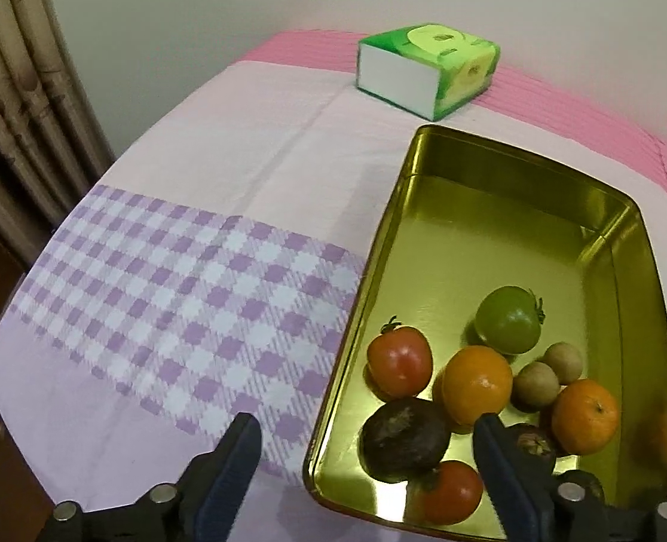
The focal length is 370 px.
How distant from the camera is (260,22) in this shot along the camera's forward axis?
50.3cm

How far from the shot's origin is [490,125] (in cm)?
32.5

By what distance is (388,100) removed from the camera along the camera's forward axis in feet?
1.108

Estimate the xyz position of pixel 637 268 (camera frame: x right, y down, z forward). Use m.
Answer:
(0.204, -0.010, 0.187)

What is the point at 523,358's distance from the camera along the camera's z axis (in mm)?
186

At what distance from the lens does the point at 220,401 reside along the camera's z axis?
179 millimetres

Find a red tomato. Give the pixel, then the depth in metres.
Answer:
(400, 360), 0.163 metres

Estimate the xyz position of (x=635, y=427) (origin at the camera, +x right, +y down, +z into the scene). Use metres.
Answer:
(0.172, 0.084, 0.143)

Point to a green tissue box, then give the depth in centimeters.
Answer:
(428, 69), 28.4 centimeters

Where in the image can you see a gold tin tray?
(496, 168)

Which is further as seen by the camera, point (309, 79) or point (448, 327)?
point (309, 79)

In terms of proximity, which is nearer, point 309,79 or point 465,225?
point 465,225

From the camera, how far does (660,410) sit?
0.126 meters

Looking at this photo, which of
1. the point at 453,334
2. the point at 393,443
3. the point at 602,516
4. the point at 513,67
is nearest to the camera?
the point at 602,516

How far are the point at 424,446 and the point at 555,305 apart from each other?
0.447 ft

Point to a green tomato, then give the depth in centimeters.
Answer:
(509, 318), 17.1 centimeters

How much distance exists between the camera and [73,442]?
0.539ft

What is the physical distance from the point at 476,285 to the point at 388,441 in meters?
0.116

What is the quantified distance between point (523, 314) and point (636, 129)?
0.436 metres

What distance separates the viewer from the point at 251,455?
3.80 inches

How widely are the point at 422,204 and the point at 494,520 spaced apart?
0.672 ft
